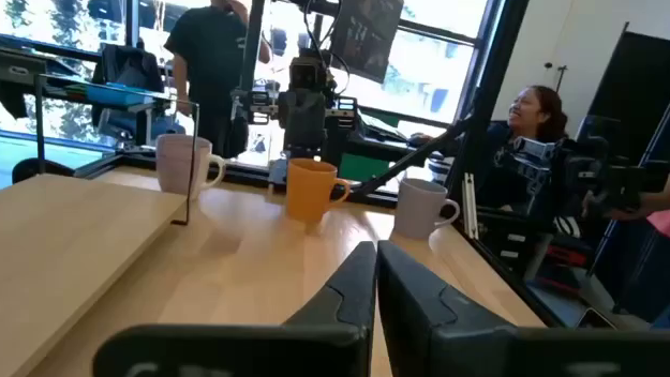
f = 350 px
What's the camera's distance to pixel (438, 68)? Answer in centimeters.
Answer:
about 350.7 cm
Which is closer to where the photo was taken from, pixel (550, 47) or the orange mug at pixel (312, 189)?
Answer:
the orange mug at pixel (312, 189)
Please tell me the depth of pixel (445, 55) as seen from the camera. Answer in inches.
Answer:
about 136.9 in
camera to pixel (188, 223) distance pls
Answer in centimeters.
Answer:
about 54.8 cm
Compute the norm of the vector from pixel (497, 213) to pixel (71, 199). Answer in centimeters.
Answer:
about 83.7 cm
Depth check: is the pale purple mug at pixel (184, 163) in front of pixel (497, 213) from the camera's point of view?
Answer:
yep
